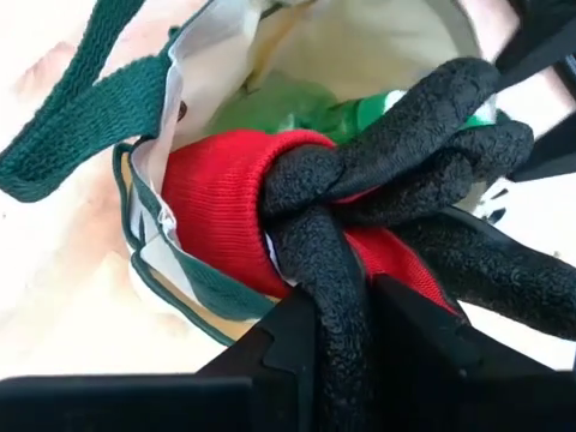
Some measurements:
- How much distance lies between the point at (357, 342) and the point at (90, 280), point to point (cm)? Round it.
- approx 19 cm
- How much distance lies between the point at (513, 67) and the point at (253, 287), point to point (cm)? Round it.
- approx 12 cm
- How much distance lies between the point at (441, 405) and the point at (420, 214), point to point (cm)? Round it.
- approx 5 cm
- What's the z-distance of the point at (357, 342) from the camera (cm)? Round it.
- Maybe 8 cm.
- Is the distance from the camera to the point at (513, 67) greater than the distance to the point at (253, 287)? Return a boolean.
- True
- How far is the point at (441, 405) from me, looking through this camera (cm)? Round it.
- That's 6 cm.
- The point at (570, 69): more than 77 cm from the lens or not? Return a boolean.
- False
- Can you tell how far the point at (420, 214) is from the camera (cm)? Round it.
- Around 10 cm.
